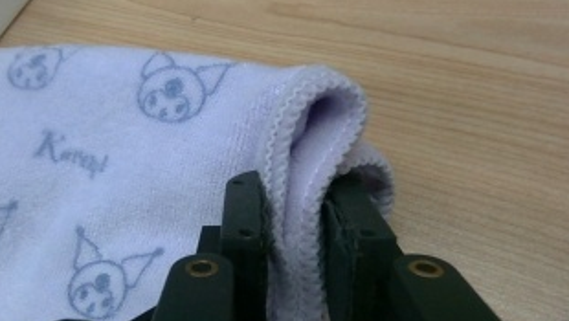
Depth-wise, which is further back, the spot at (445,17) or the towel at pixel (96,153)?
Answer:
The spot at (445,17)
